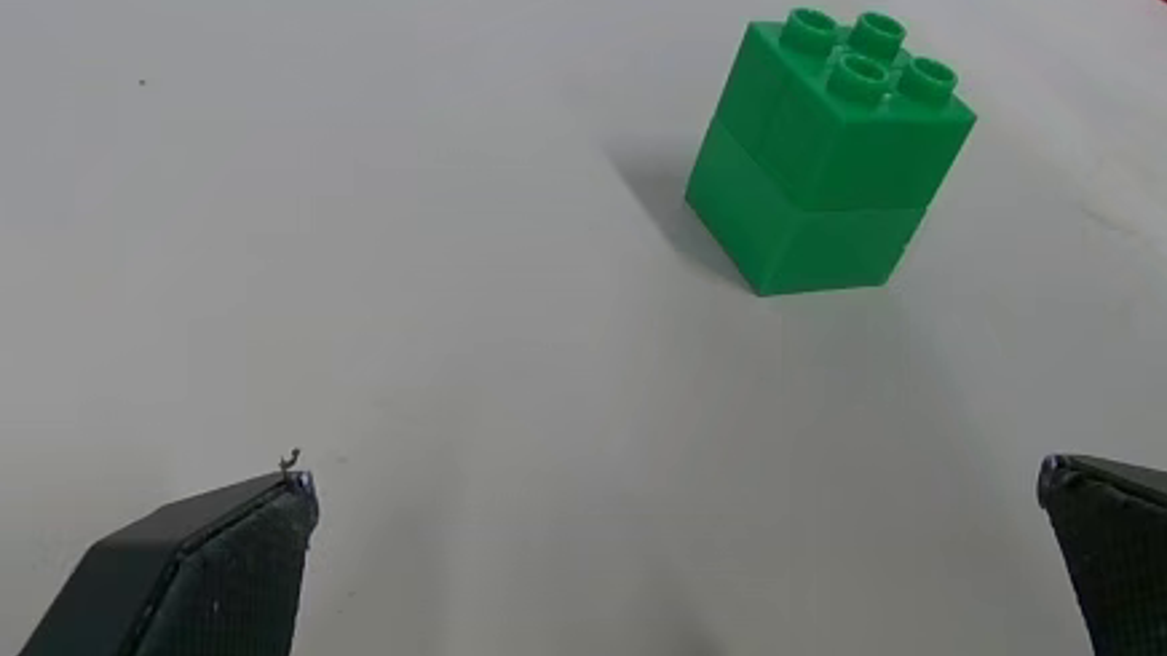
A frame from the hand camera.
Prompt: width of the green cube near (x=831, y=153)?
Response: About 42 mm.

